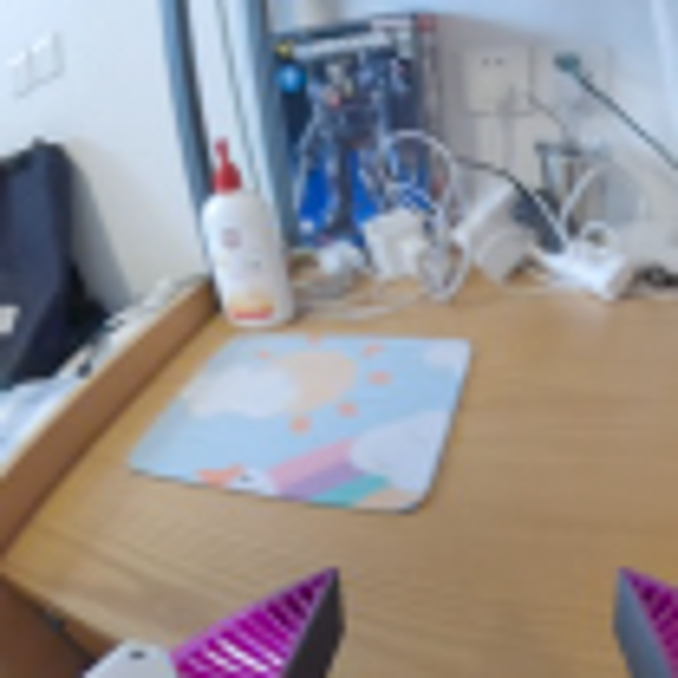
Query: What's the distance from my viewpoint to the spot at pixel (511,589)?
[A] 17 inches [B] 27 inches [C] 11 inches [D] 7 inches
Result: [C] 11 inches
Query: Is it the spot at pixel (563,668) or the spot at pixel (250,290) that's closer to the camera?
[A] the spot at pixel (250,290) [B] the spot at pixel (563,668)
Result: [B] the spot at pixel (563,668)
Query: Kindly provide the distance between the spot at pixel (250,290) and the spot at pixel (511,589).
[A] 16 inches [B] 11 inches
Result: [A] 16 inches
Query: Estimate how far the spot at pixel (61,361) lies from the spot at pixel (498,589) in the physical scene.
[A] 37 inches [B] 25 inches
Result: [A] 37 inches
Query: Where along the depth axis is the spot at pixel (498,589), counting from the camera?
[A] 11 inches [B] 2 inches [C] 5 inches [D] 1 inch
Result: [A] 11 inches
Query: Answer this for the image: the spot at pixel (61,361) closer to the camera than the spot at pixel (394,264)?
[A] Yes [B] No
Result: [B] No
